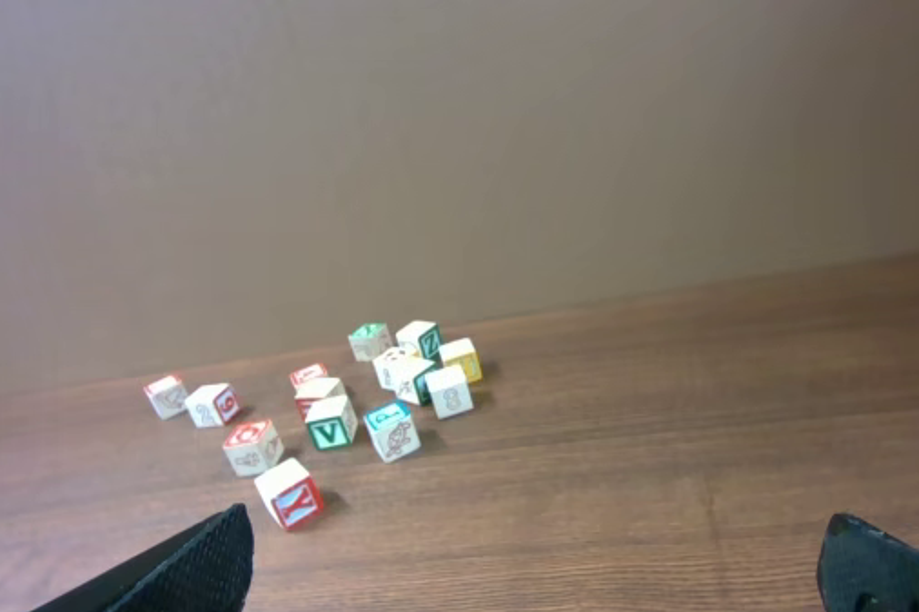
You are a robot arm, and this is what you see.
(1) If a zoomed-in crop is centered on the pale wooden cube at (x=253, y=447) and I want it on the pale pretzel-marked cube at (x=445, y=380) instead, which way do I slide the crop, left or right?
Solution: Right.
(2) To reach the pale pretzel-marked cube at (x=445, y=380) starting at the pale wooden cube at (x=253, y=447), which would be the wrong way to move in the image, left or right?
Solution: Left.
